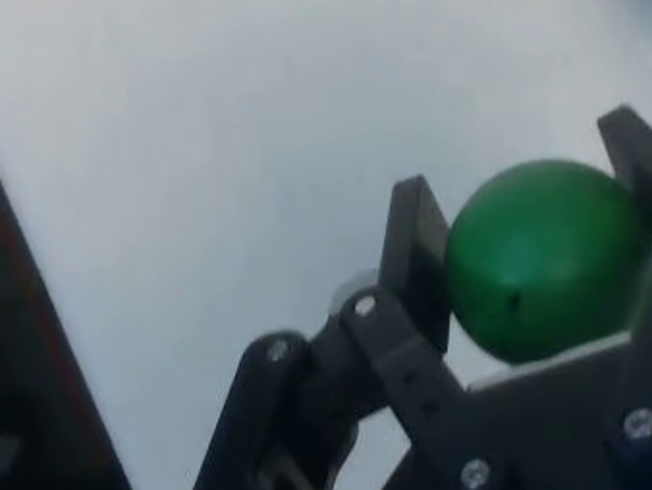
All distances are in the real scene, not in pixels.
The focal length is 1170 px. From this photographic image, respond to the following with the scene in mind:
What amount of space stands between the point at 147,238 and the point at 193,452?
4.23 inches

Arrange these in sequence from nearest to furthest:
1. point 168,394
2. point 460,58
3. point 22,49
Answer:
point 460,58 → point 22,49 → point 168,394

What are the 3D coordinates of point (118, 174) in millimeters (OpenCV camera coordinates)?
(-73, -25, 427)

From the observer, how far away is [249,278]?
43.9cm

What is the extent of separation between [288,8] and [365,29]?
0.025 metres

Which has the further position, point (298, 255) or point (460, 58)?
point (298, 255)

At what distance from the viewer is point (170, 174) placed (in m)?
0.421

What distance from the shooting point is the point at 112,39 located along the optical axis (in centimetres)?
39.8

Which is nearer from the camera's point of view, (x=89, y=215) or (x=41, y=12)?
(x=41, y=12)

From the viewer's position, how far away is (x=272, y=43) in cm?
38.5

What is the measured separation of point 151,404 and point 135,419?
1.3 cm

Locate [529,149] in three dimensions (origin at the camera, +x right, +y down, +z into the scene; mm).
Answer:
(66, -31, 383)

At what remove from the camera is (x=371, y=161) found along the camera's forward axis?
0.399 meters

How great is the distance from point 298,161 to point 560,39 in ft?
0.323

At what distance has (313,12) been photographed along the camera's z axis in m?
0.376

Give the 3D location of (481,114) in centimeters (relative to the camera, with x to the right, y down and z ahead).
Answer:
(5.0, -4.2, 38.1)

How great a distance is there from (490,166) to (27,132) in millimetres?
164

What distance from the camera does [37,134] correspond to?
426 mm

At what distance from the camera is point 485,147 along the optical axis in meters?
0.387

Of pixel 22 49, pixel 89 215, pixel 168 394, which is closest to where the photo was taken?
pixel 22 49

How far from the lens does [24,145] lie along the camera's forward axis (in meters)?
0.430

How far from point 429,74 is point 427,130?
0.020 metres

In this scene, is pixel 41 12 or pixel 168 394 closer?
pixel 41 12
